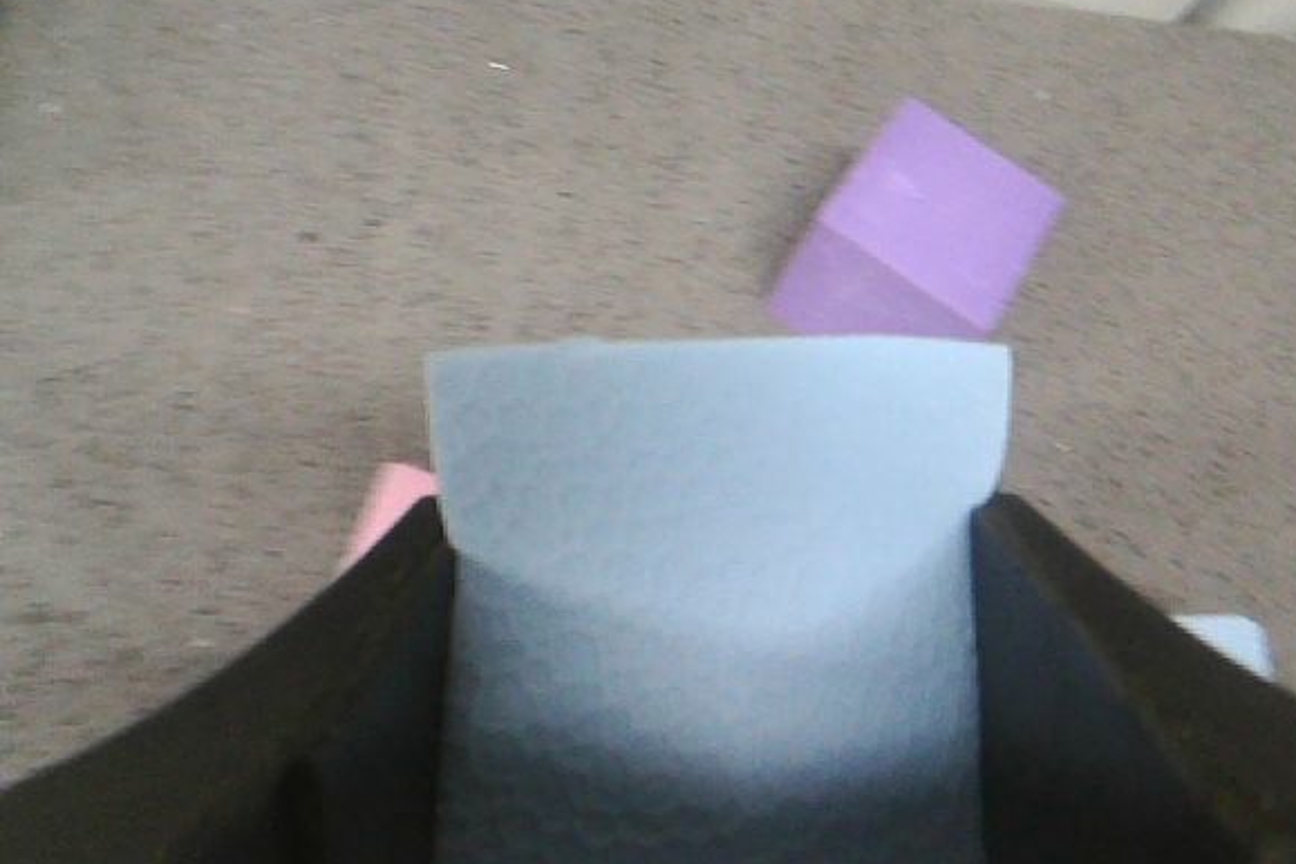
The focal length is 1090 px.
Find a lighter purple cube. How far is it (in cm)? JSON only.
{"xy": [923, 242], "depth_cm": 31.8}
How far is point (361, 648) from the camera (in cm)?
8.4
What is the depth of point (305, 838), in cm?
7.1
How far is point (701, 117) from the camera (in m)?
0.394
